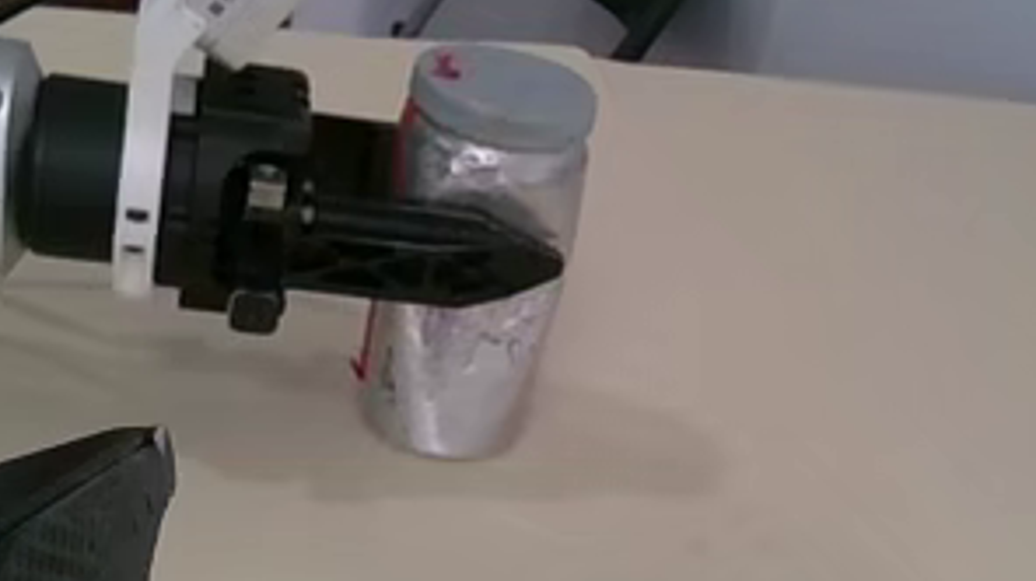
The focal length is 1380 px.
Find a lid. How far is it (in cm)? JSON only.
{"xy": [509, 99], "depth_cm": 35.8}
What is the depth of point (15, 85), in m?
0.330
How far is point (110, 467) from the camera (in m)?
0.086
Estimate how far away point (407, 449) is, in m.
0.390
